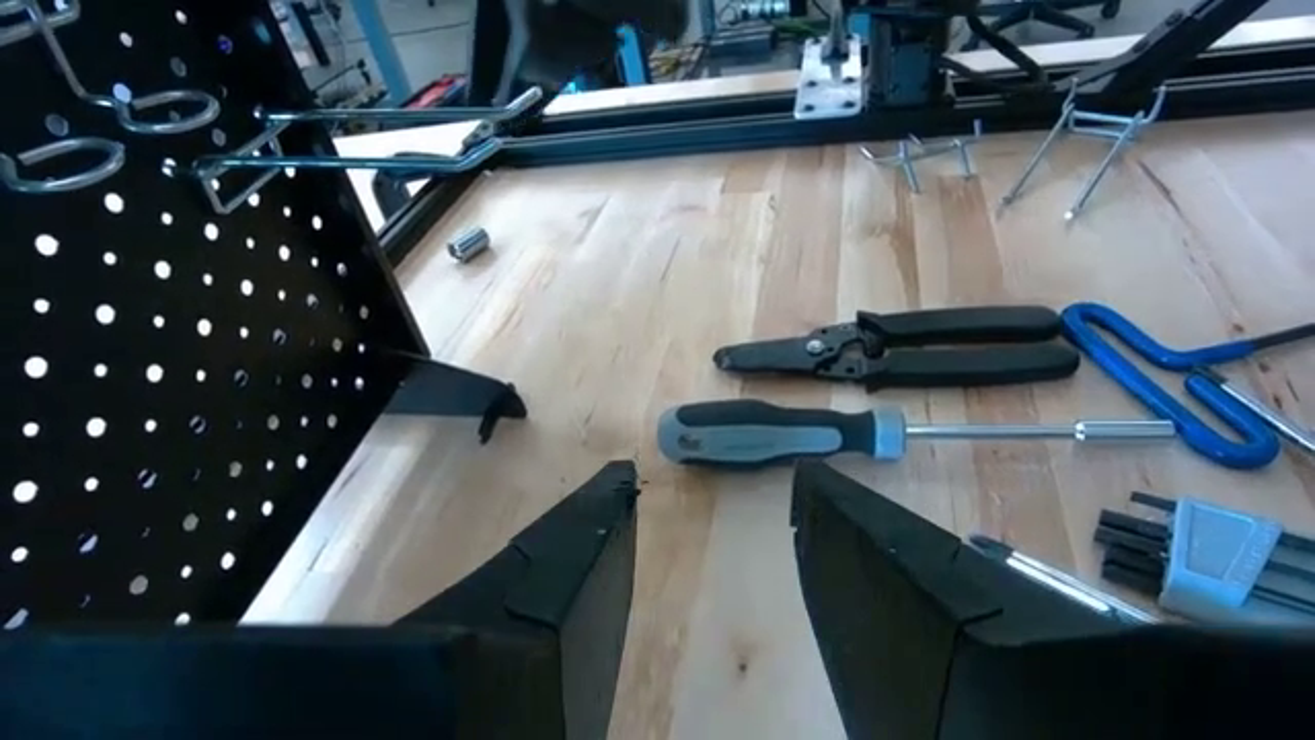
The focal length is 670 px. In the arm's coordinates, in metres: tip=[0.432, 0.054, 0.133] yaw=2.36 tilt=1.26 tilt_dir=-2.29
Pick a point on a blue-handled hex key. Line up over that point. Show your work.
Blue-handled hex key: pixel (1172, 371)
Spot straight below the gripper: below the image
Offset right in the image ≈ 0.189 m
Offset up in the image ≈ 0.151 m
Image right, in the arm's axes = (cos(yaw), sin(yaw)) = (cos(2.36), sin(2.36)) = (-0.710, 0.704)
Image up, in the arm's axes = (-sin(yaw), cos(yaw)) = (-0.704, -0.710)
Move = offset right · image right + offset up · image up = 0.189 · (-0.710, 0.704) + 0.151 · (-0.704, -0.710) = (-0.240, 0.026) m
Target = tip + move = (0.432, 0.054) + (-0.240, 0.026) = (0.192, 0.080) m
Length of the move = √((-0.240)² + 0.026²) = 0.241 m
Lined up before the move (within 0.02 m)? 0.241 ≥ 0.02, so no
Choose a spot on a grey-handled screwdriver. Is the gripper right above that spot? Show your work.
Grey-handled screwdriver: pixel (792, 430)
Spot straight below the gripper: below the image
Offset right in the image ≈ 0.023 m
Offset up in the image ≈ 0.126 m
Image right, in the arm's axes = (cos(yaw), sin(yaw)) = (cos(2.36), sin(2.36)) = (-0.710, 0.704)
Image up, in the arm's axes = (-sin(yaw), cos(yaw)) = (-0.704, -0.710)
Move = offset right · image right + offset up · image up = 0.023 · (-0.710, 0.704) + 0.126 · (-0.704, -0.710) = (-0.105, -0.073) m
Target = tip + move = (0.432, 0.054) + (-0.105, -0.073) = (0.327, -0.019) m
Length of the move = √((-0.105)² + (-0.073)²) = 0.128 m
Lined up (within 0.02 m)? 0.128 ≥ 0.02, so no
